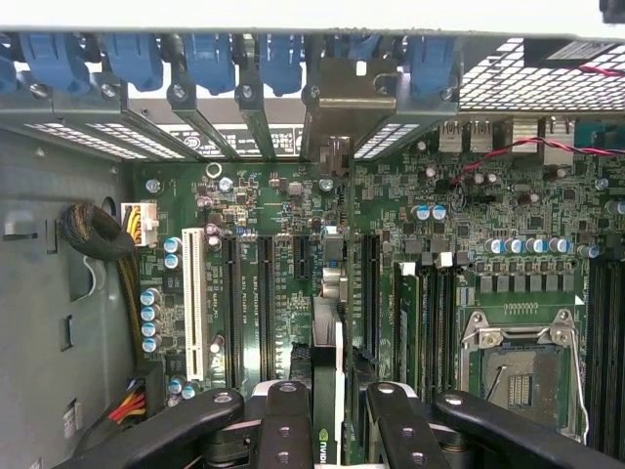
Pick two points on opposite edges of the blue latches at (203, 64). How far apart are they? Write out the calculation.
Actual size ~ 1.2 cm
Edge pixels: (187, 67), (232, 60)
Apparent size = sqrt((232 - 187)**2 + (67 - 60)**2) = 46 px
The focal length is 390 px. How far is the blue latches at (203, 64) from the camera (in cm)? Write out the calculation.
Depth = focal length * actual size / apparent size = 390 * 1.2 / 46 = 10.2 cm
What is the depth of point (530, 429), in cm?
8.5
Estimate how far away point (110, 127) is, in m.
0.135
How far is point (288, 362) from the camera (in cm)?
23.1
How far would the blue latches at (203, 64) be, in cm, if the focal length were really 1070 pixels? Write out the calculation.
Depth = focal length * actual size / apparent size = 1070 * 1.2 / 46 = 27.9 cm
